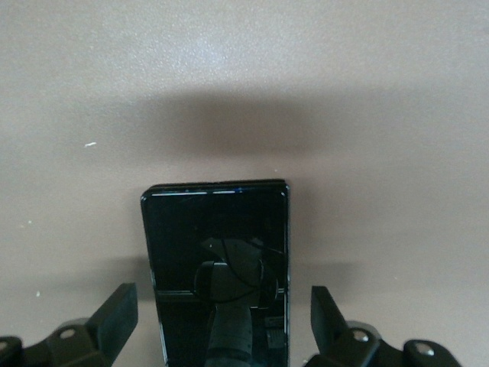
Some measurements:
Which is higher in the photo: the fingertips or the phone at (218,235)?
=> the phone at (218,235)
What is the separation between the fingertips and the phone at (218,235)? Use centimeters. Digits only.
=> 4.0
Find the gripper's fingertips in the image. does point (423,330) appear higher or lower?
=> lower
